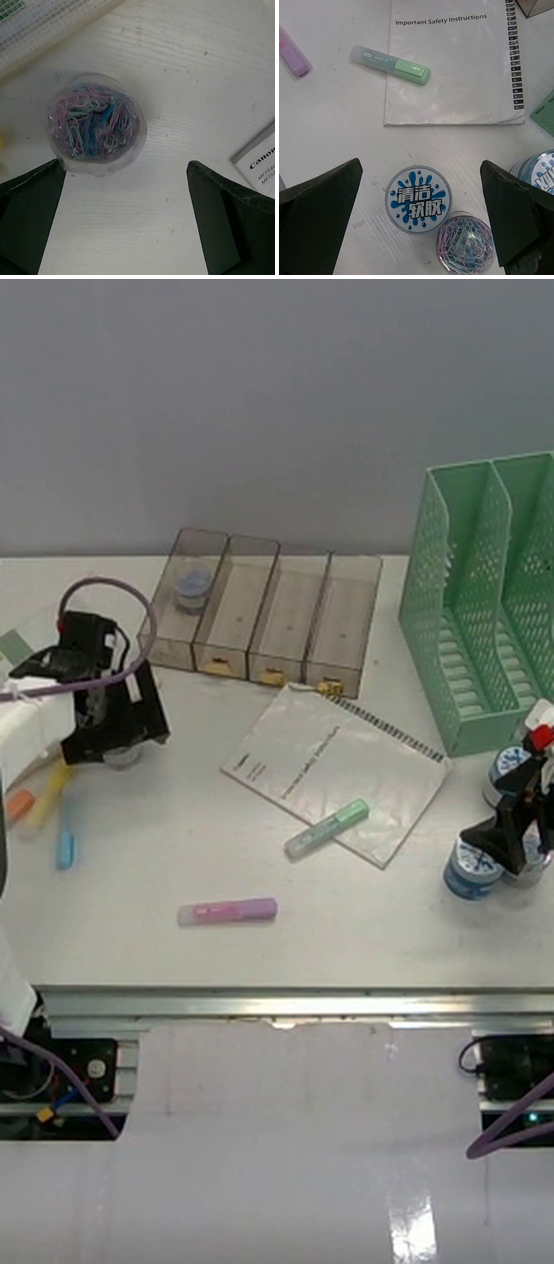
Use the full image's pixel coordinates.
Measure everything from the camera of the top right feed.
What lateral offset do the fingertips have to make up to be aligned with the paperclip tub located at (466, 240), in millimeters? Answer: Right: 42 millimeters
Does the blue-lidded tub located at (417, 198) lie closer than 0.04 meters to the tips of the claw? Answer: No
